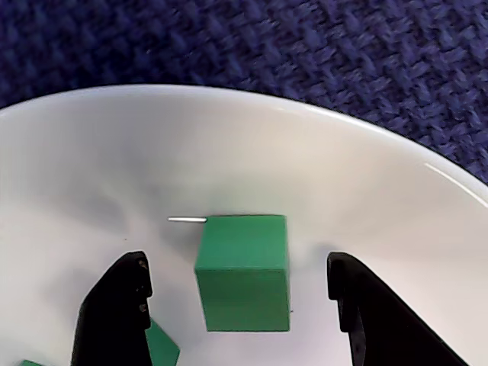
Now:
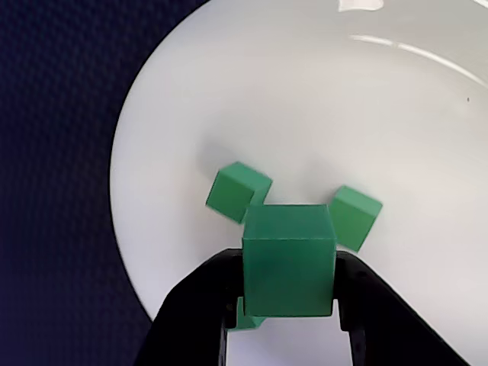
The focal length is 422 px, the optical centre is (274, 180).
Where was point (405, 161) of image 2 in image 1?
[250, 352]
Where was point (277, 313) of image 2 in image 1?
on the gripper
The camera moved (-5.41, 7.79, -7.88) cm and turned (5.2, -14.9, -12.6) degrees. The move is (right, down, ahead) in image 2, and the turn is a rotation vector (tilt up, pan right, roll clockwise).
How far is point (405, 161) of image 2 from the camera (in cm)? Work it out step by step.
In image 1: (250, 352)
Lens distortion: too large to triangulate
Estimated depth ≈ 20.0 cm
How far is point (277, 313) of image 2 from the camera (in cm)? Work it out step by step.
In image 1: it moves with the camera, so can't triangulate
Estimated depth ≈ 11.1 cm
